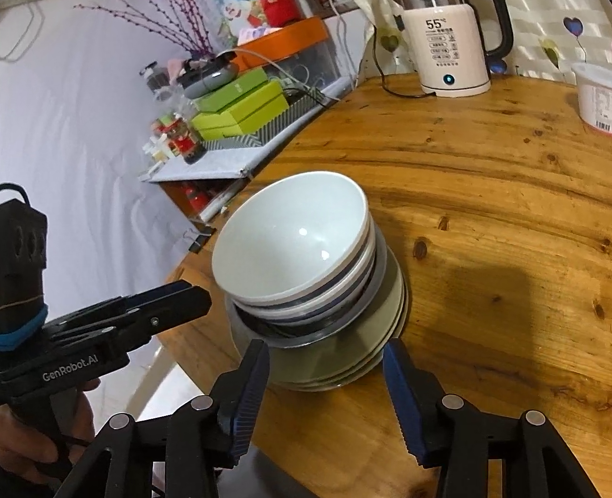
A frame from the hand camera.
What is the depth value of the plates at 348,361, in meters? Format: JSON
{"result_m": 0.179}
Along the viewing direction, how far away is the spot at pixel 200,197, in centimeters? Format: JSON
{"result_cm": 108.9}
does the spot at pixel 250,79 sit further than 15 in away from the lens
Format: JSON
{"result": true}
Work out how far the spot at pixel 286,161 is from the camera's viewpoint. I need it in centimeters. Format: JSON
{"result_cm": 48.6}
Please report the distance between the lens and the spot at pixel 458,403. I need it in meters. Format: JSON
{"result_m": 0.068}
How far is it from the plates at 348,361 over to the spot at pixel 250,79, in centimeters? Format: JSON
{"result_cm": 63.3}
